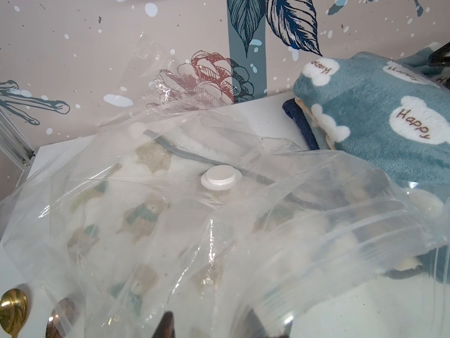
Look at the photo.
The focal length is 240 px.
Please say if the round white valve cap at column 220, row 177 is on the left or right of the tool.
right

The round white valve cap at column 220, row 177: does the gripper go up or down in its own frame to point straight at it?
down

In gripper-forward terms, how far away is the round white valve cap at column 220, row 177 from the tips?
277 mm

